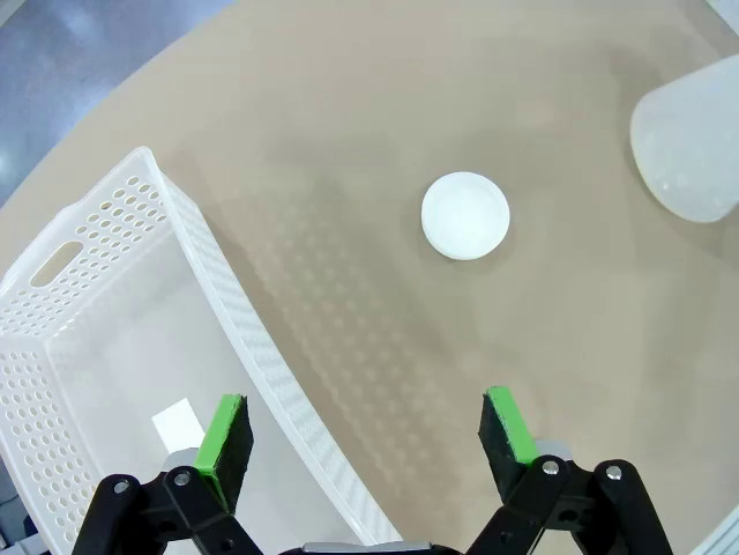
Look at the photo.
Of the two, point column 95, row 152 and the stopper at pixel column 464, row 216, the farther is point column 95, row 152.
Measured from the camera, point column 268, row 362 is 22.9 centimetres away.
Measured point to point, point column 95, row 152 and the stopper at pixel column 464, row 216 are 30.9 centimetres apart.
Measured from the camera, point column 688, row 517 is 20.8 centimetres away.
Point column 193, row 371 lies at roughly 25.8 centimetres from the camera.
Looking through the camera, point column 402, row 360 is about 24.8 centimetres away.
